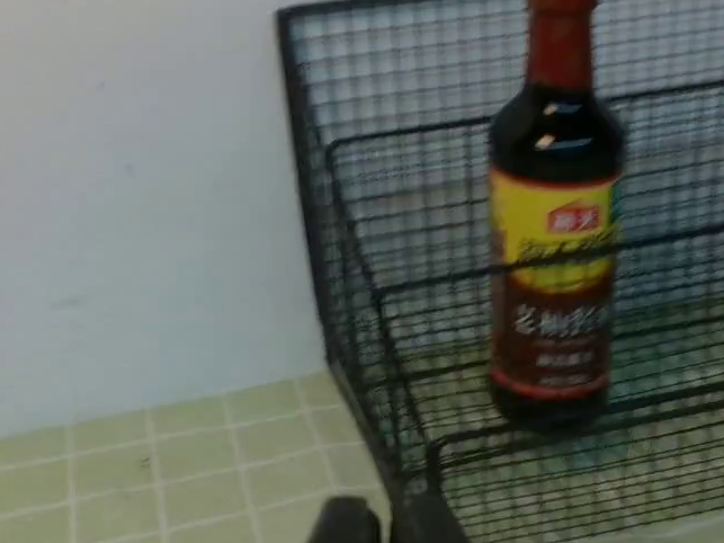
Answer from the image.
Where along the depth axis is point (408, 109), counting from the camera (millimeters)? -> 575 mm
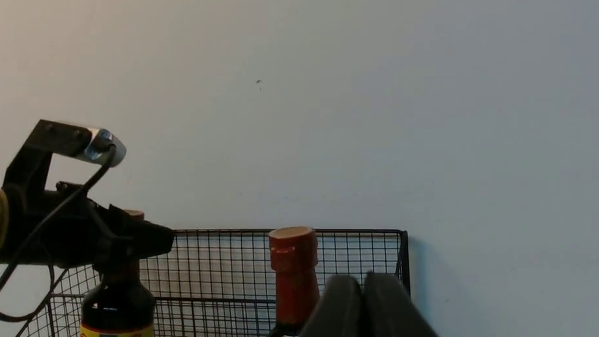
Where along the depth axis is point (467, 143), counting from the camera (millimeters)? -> 554 mm
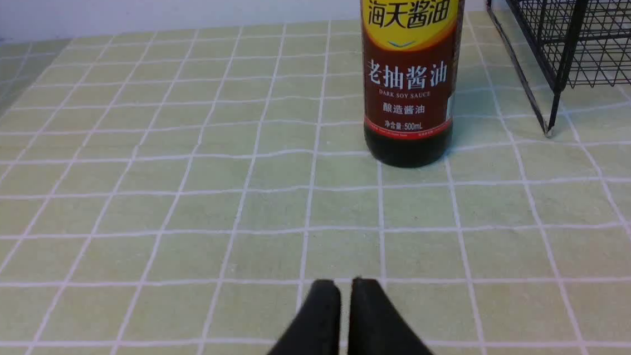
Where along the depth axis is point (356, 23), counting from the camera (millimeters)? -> 540 mm
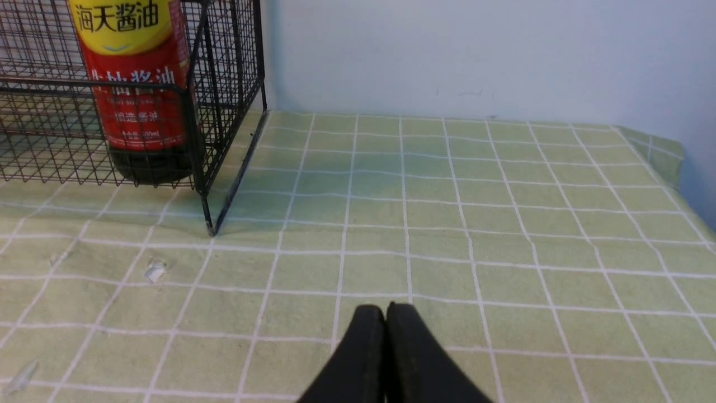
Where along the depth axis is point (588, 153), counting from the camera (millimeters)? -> 533 mm
